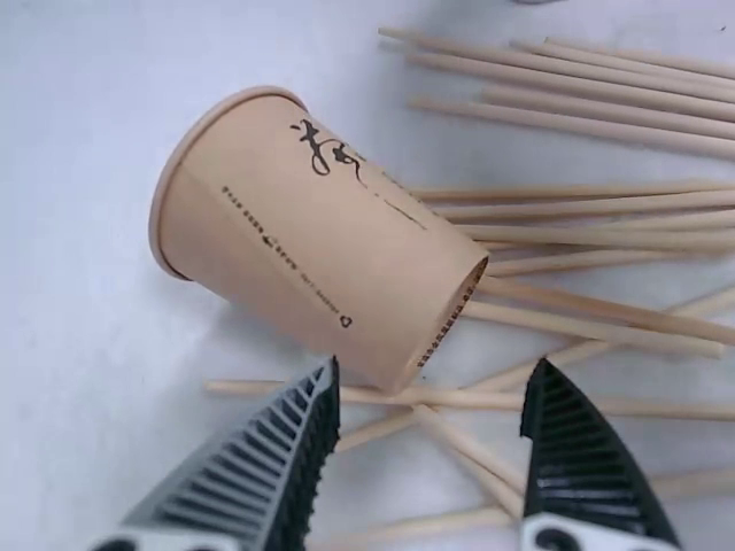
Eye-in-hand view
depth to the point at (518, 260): 0.18 m
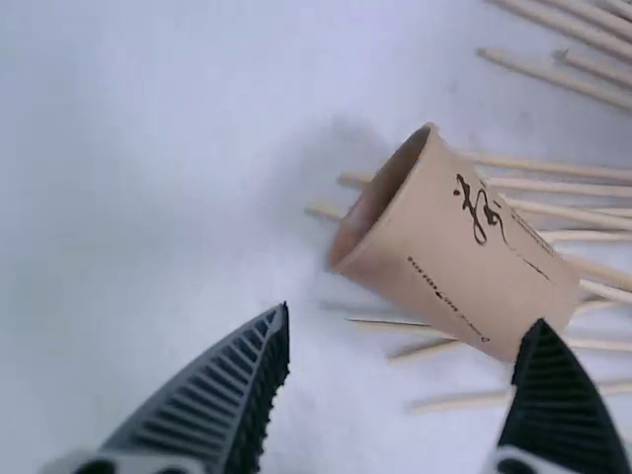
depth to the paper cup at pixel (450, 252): 0.15 m
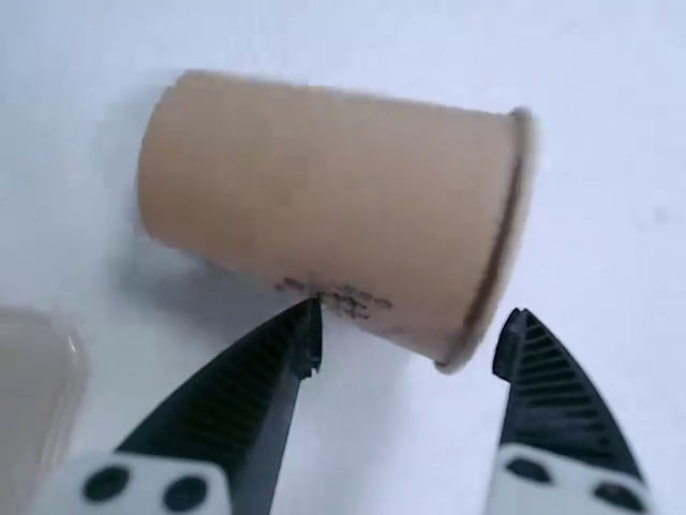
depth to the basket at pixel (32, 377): 0.16 m
